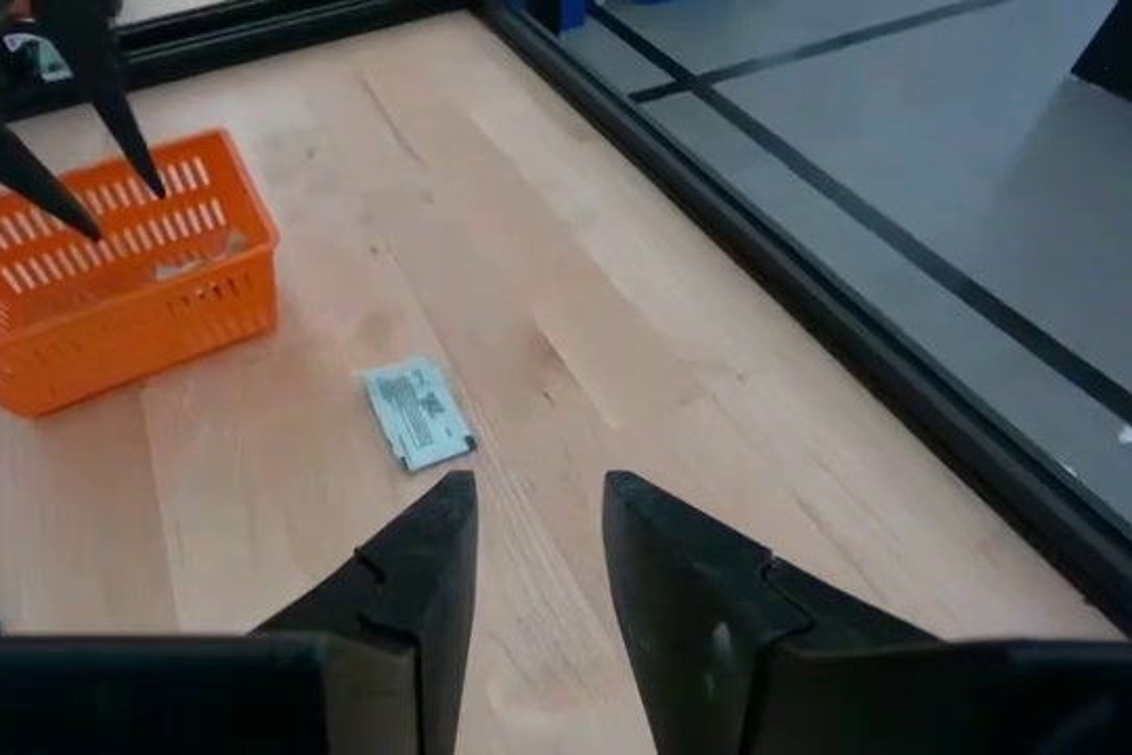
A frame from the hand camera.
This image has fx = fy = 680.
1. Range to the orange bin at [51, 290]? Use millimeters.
The camera is 361mm from the orange bin at [51, 290].
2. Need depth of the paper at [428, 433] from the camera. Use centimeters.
Its depth is about 29.6cm.
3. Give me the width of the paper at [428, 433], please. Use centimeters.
Probably around 3.4cm.
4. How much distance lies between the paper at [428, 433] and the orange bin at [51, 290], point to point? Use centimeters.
Around 22.7cm, point to point.
